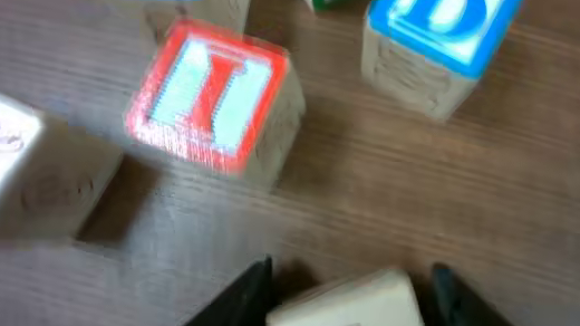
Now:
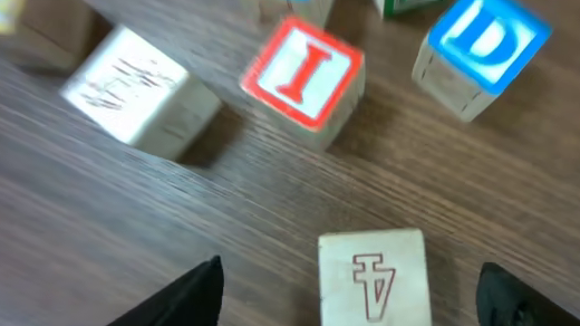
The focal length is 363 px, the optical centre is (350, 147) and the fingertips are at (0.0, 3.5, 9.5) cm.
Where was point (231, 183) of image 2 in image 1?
[152, 260]
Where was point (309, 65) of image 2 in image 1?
[216, 82]
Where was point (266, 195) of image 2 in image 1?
[201, 267]
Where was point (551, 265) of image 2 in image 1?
out of view
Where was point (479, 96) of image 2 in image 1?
[452, 85]
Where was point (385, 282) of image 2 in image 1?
out of view
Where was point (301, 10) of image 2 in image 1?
[197, 12]
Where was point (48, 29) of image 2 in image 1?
out of view
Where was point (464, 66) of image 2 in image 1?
[425, 48]
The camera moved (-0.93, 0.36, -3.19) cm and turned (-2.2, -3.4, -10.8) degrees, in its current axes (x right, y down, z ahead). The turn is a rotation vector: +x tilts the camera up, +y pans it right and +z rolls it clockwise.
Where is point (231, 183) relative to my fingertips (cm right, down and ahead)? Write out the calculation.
Same point in image 1: (152, 260)
Lens distortion: small
With the camera's turn undone = (152, 260) rotated by (2.2, 3.4, 10.8) degrees = (165, 206)
Disparity in x = 165 - 231 = -66 px
Pixels from centre = 165 - 350 = -185 px
Depth = (focal length * move right - pixels from centre * move ahead) / disparity = (363 * (-0.93) - (-185) * (-3.19)) / (-66) = (-337.59 - 590.15) / (-66) = -927.74 / (-66) = 14.1 cm
Right of the camera = (x - centre x) * depth / focal length = (231 - 350) * 14.1 / 363 = -4.6 cm
Down from the camera = (y - centre y) * depth / focal length = (183 - 147) * 14.1 / 363 = 1.4 cm
From the fingertips = (right, down, depth) - fingertips = (-4.6, 1.4, 14.1) - (0.0, 3.5, 9.5) = (-4.6, -2.1, 4.6) cm
Between the fingers? no
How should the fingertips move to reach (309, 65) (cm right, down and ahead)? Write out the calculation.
Same point in image 1: (216, 82)
Lens distortion: small
With the camera's turn undone = (216, 82) rotated by (2.2, 3.4, 10.8) degrees = (254, 47)
Disparity in x = 254 - 309 = -55 px
Pixels from centre = 254 - 350 = -96 px
Depth = (focal length * move right - pixels from centre * move ahead) / disparity = (363 * (-0.93) - (-96) * (-3.19)) / (-55) = (-337.59 - 306.24) / (-55) = -643.83 / (-55) = 11.7 cm
Right of the camera = (x - centre x) * depth / focal length = (309 - 350) * 11.7 / 363 = -1.3 cm
Down from the camera = (y - centre y) * depth / focal length = (65 - 147) * 11.7 / 363 = -2.6 cm
From the fingertips = (right, down, depth) - fingertips = (-1.3, -2.6, 11.7) - (0.0, 3.5, 9.5) = (-1.3, -6.1, 2.2) cm
Between the fingers? no
